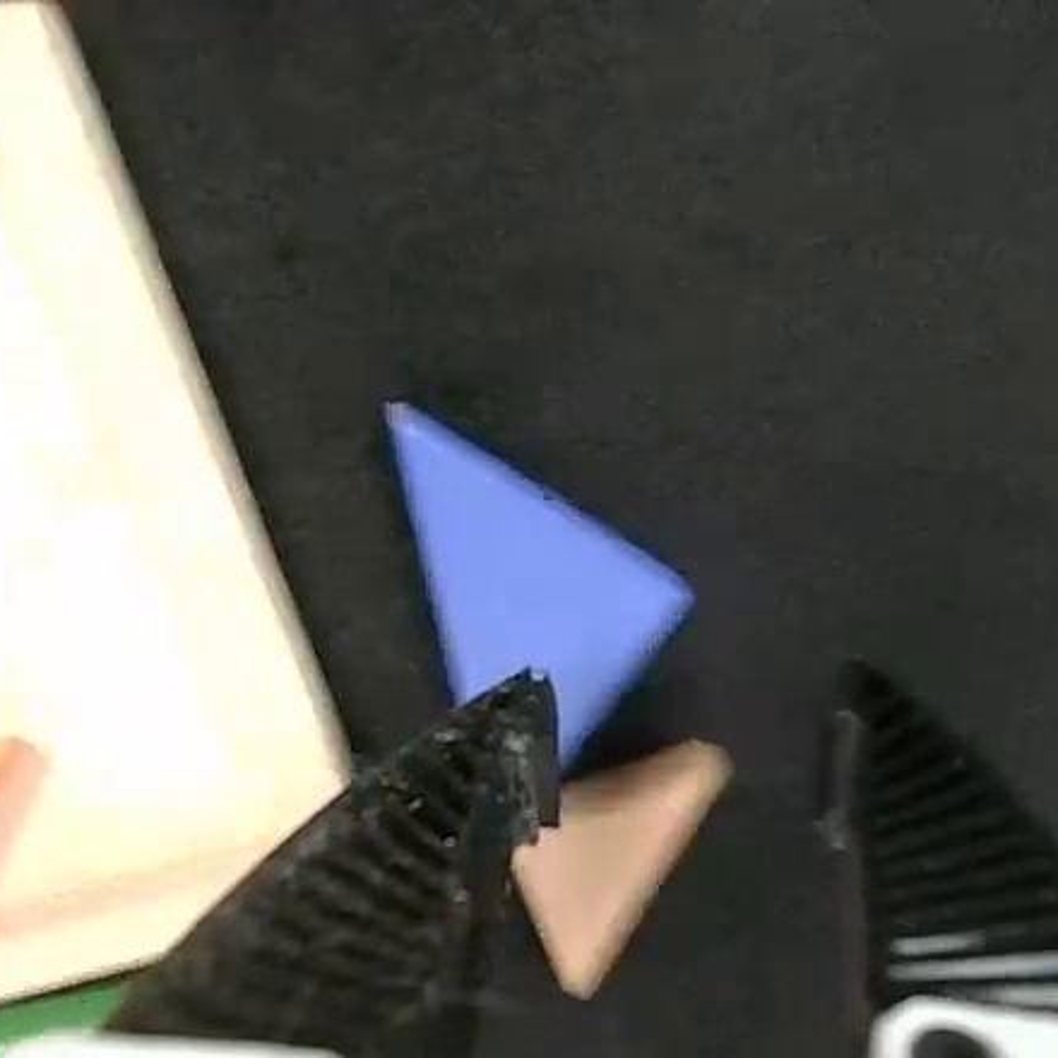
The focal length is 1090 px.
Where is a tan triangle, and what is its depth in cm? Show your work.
Pixel: (611, 847)
Edge pixels: (542, 944), (664, 748)
Span in pixels = √((664 - 542)² + (944 - 748)²) = 231 px
Physical span ≈ 3.8 cm
Distance = focal length · physical span / span in pixels = 1090 · 3.8 / 231 = 17.9 cm
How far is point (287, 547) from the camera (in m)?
0.153
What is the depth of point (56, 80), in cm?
12.2
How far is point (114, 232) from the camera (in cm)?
12.9
